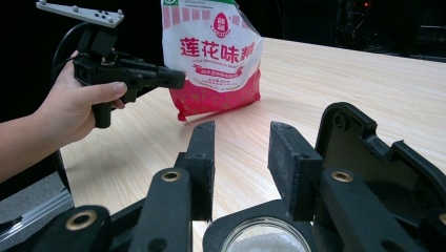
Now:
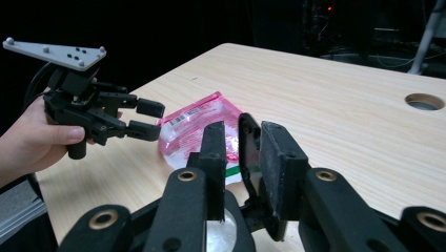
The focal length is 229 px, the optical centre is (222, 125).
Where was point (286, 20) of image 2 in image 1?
[319, 16]
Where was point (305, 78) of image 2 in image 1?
[356, 73]
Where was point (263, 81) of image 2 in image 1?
[306, 76]
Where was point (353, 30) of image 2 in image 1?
[393, 28]
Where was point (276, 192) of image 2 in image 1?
on the gripper
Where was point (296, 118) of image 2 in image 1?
hidden
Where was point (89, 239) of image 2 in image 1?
on the gripper
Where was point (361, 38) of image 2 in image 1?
[402, 36]
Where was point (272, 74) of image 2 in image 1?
[316, 68]
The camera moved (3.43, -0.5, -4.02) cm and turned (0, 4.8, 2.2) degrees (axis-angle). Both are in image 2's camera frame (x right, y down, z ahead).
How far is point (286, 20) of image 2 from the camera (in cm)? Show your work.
Match in image 1: (319, 16)
Lens distortion: small
With the camera's turn undone = (319, 16) rotated by (0, -4.8, -2.2) degrees = (293, 16)
Shift in x = 293 − 286 = 7 px, too small to triangulate
Depth by eye ≈ 148.1 cm
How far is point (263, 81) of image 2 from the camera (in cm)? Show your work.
Match in image 1: (306, 76)
Lens distortion: small
With the camera's turn undone = (306, 76) rotated by (0, -4.8, -2.2) degrees = (283, 75)
Shift in x = 283 − 263 = 20 px
Pixels from centre = 283 − 222 = 61 px
Depth = (focal length × move right − pixels from centre × move ahead) ÷ shift = (229 × 3.43 − 61 × (-4.02)) ÷ 20 = (785.47 − (-245.22)) ÷ 20 = 1030.69 ÷ 20 = 51.5 cm
